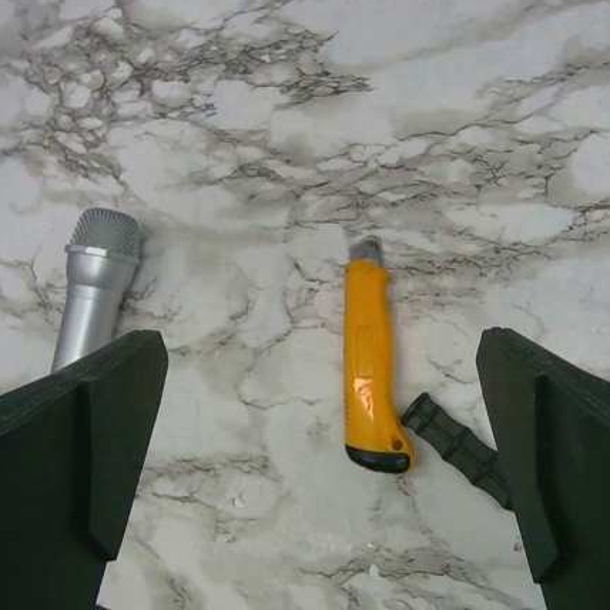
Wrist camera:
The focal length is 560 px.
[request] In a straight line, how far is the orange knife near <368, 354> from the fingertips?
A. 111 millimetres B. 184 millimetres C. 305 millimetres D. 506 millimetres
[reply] B.
